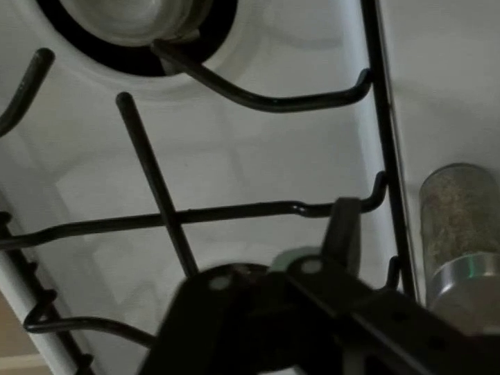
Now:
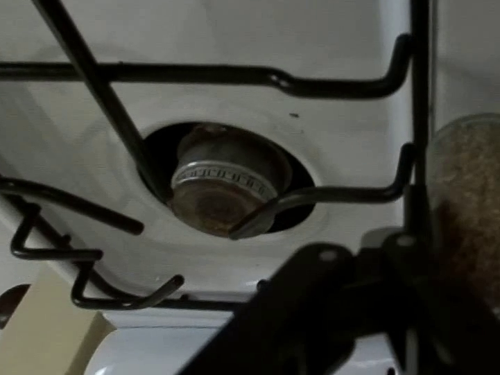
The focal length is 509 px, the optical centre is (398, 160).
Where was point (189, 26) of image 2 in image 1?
[230, 187]
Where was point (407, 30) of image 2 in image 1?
[382, 168]
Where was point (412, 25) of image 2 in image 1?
[385, 165]
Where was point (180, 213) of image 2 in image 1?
hidden
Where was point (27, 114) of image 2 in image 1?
[96, 273]
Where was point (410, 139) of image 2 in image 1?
[395, 253]
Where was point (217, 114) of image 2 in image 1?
[246, 255]
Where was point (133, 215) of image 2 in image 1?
hidden
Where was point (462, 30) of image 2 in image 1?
[418, 163]
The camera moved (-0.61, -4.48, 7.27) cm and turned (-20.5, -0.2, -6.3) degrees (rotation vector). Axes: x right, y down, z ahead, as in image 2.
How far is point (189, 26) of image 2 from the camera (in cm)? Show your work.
Same point in image 1: (230, 187)
Lens distortion: small
With the camera's turn undone = (230, 187) rotated by (20.5, 0.2, 6.3) degrees = (231, -20)
Shift in y = -20 - 26 = -46 px
Pixels from centre = -20 - 160 = -180 px
Depth = (focal length * move down - pixels from centre * move ahead) / shift = (509 * (-4.48) - (-180) * 7.27) / (-46) = (-2280.32 - (-1308.6)) / (-46) = -971.72 / (-46) = 21.1 cm
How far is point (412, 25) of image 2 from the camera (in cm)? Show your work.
Same point in image 1: (385, 165)
Lens distortion: small
With the camera's turn undone = (385, 165) rotated by (20.5, 0.2, 6.3) degrees = (396, -26)
Shift in y = -26 - 25 = -51 px
Pixels from centre = -26 - 160 = -186 px
Depth = (focal length * move down - pixels from centre * move ahead) / shift = (509 * (-4.48) - (-186) * 7.27) / (-51) = (-2280.32 - (-1352.22)) / (-51) = -928.1 / (-51) = 18.2 cm
